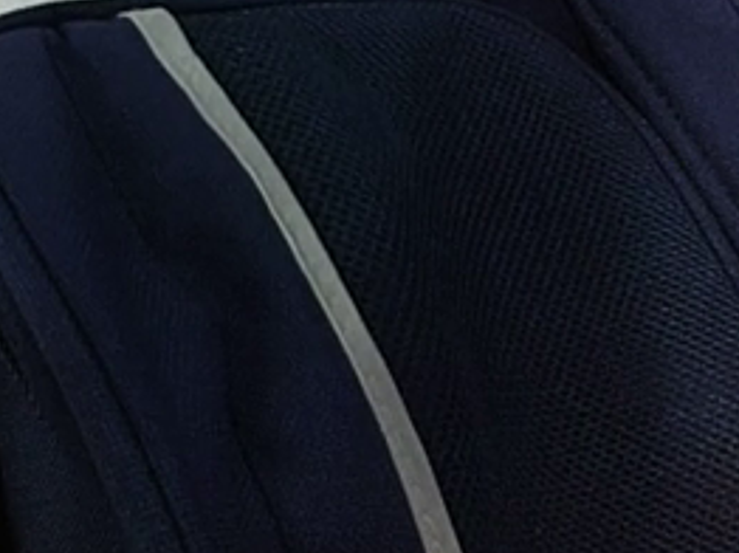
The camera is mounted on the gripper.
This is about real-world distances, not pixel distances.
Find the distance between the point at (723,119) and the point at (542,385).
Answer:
The distance is about 7.0 centimetres.
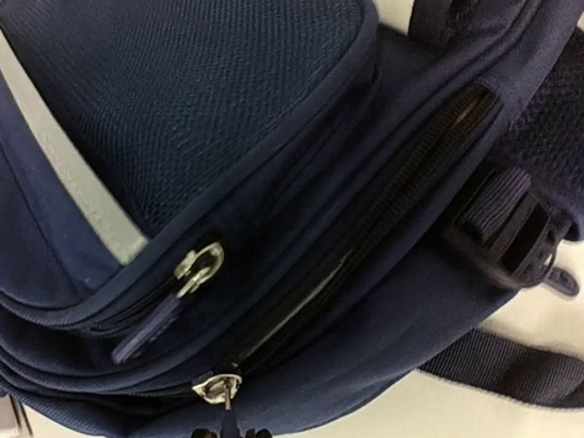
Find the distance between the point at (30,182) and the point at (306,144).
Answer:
The distance is about 9.6 centimetres.
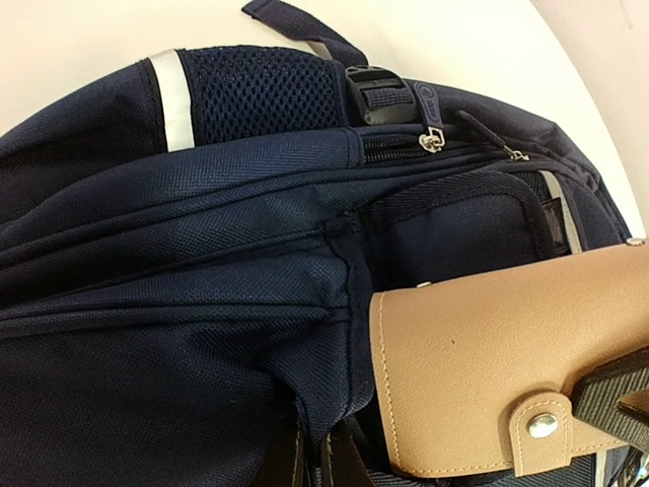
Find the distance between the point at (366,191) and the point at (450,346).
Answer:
The distance is about 6.4 centimetres.
